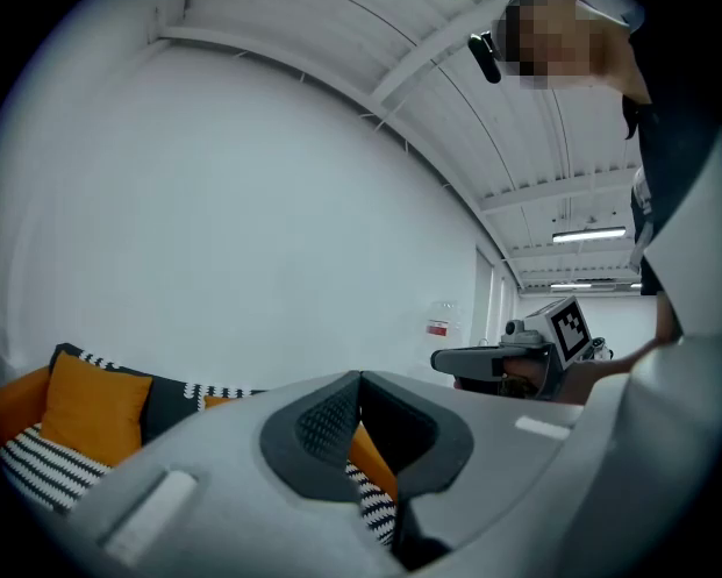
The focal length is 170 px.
does the spot at <419, 242> sit closer to the lens than the spot at <340, 150> does
[A] Yes [B] No
B
does the spot at <301, 209> sit closer to the lens than the spot at <472, 357> does
[A] Yes [B] No
B
does the spot at <508, 202> sit closer to the lens than the spot at <505, 308> does
[A] No [B] Yes
B
How far is the spot at <516, 216> from me, looking through this camera?
[A] 7 feet [B] 4 feet
A
